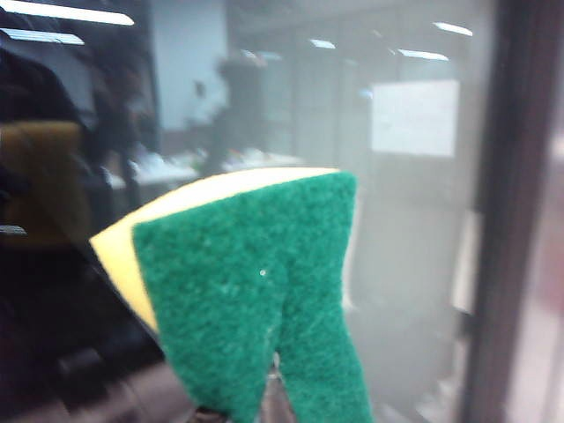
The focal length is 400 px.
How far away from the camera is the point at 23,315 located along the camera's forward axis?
1099 millimetres

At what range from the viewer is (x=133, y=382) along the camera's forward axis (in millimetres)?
946

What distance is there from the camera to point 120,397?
35.28 inches

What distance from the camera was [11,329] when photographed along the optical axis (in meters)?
1.059

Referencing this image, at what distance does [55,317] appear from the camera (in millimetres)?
1125

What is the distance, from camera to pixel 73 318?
114.2 cm

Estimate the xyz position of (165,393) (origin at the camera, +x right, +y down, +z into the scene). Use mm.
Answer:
(-284, 414, 920)

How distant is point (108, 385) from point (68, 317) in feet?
1.026

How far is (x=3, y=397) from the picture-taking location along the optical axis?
0.862 m

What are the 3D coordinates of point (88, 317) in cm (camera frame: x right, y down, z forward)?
(-58.0, 30.4, 116.2)

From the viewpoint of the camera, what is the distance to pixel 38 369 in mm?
952

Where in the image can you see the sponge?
[256, 291]
